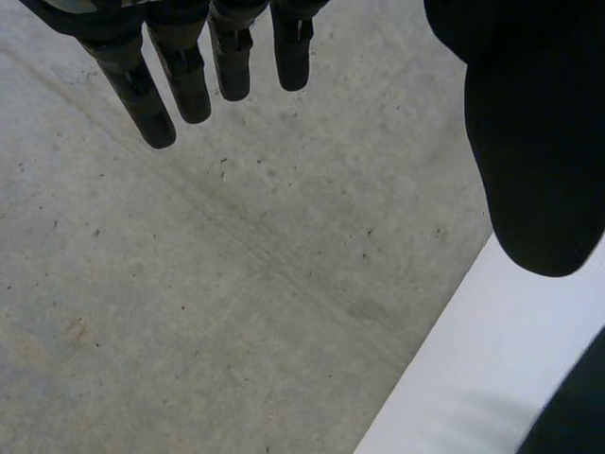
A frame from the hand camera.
From the camera's point of view, is pixel (182,420) more than 90 centimetres away?
Answer:
No
Determine whether pixel (110,179) is positioned at a distance of less than 100 centimetres from the camera.
Answer:
Yes
Distance of pixel (306,378) from the lens in cm? Digits only.
Answer:
53.8
For pixel (77,157) and pixel (569,281), whose distance to the camera is larger?
Answer:
pixel (77,157)
